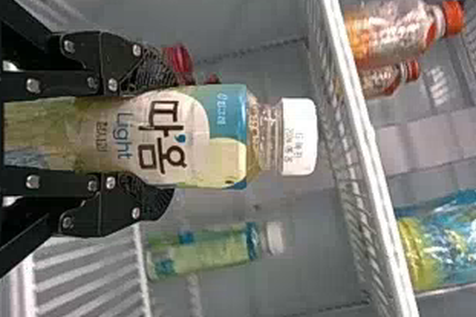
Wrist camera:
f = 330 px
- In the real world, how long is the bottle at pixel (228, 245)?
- 0.174 meters
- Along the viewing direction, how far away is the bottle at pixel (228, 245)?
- 0.410 meters
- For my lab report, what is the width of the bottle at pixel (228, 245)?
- 0.046 meters
